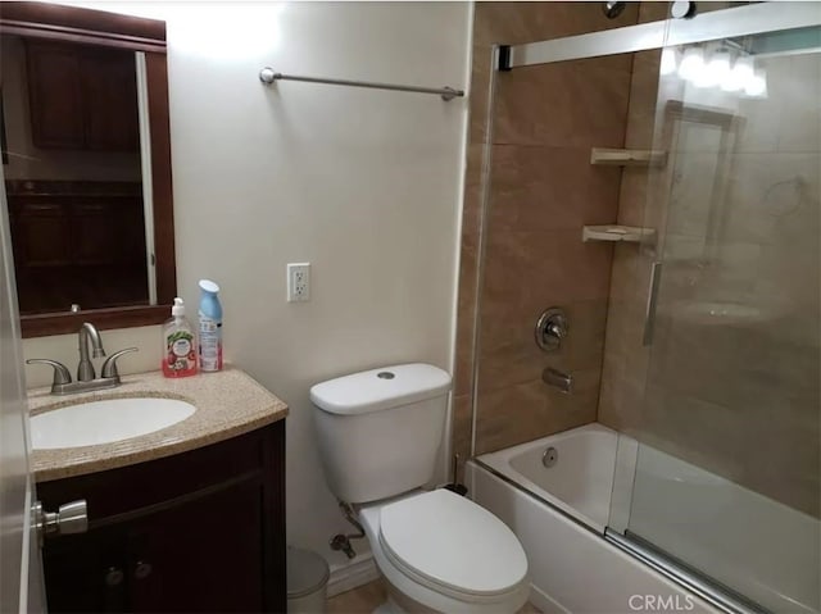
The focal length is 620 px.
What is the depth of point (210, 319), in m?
1.665
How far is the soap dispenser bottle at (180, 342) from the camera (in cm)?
162.3
